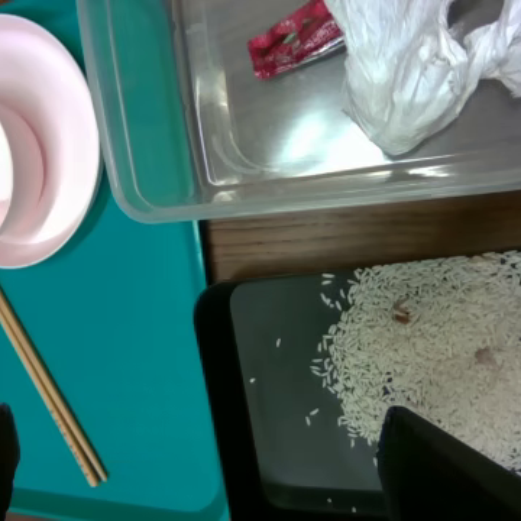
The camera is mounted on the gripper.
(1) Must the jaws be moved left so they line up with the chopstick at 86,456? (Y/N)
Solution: Y
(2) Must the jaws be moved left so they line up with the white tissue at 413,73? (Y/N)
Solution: N
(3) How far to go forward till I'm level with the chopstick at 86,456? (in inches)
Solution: about 8.4 in
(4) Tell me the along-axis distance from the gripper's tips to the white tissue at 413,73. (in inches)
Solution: about 6.3 in
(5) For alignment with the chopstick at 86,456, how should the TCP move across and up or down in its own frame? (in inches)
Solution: left 3.7 in and down 9.5 in
